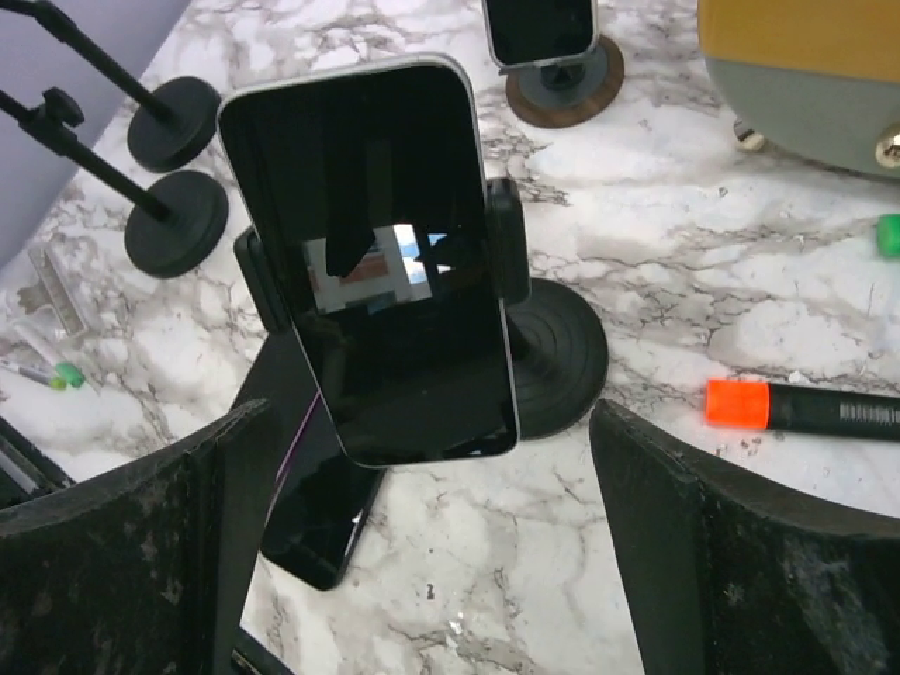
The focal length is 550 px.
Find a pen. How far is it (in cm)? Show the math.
Position in the image: (736, 404)
Opposite edges: (801, 431), (805, 387)
Size in the image = √((805 - 801)² + (431 - 387)²) = 44 px
Actual size ≈ 2.5 cm
Depth = focal length · actual size / size in the image = 550 · 2.5 / 44 = 31.2 cm
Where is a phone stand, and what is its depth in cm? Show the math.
Position in the image: (551, 97)
Opposite edges: (514, 109), (623, 67)
Size in the image = √((623 - 514)² + (109 - 67)²) = 117 px
Actual size ≈ 8.9 cm
Depth = focal length · actual size / size in the image = 550 · 8.9 / 117 = 41.8 cm
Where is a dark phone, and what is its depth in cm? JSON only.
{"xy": [324, 505], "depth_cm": 38.6}
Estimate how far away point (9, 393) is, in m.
0.539
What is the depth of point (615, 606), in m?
0.316
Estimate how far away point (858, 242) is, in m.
0.335
